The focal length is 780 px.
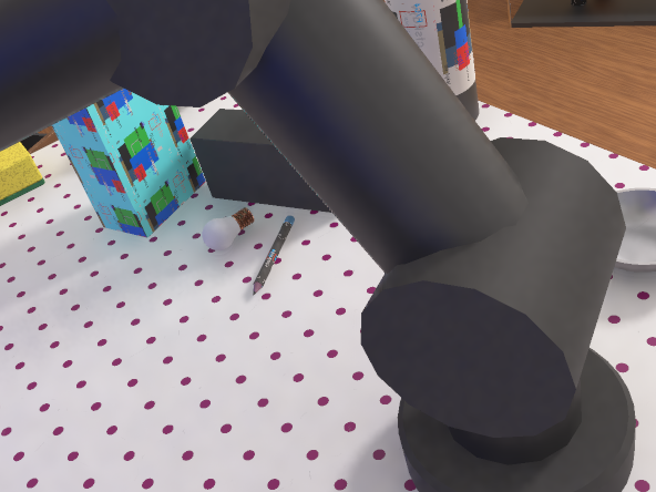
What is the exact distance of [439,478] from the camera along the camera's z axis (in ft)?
1.474

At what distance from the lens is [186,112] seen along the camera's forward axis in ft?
3.156

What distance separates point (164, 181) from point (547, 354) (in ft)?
1.683

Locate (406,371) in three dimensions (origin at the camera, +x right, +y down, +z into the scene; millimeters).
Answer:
(40, 64, 400)

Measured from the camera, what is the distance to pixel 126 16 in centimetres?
32.5

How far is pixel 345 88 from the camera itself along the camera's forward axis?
0.336 metres

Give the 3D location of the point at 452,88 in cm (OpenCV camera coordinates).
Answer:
(12.1, -15.4, 76.4)

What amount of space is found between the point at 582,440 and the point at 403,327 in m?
0.149

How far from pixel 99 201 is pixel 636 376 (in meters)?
0.515

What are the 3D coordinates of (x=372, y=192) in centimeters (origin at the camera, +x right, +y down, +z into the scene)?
(2.0, -2.4, 35.5)

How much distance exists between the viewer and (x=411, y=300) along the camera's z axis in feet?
1.188

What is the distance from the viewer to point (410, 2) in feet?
2.337

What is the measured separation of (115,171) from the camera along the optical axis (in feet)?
2.362

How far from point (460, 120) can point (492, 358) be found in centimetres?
11.1

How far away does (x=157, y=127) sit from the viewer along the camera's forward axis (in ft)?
2.474

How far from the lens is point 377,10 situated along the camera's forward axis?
34.6cm
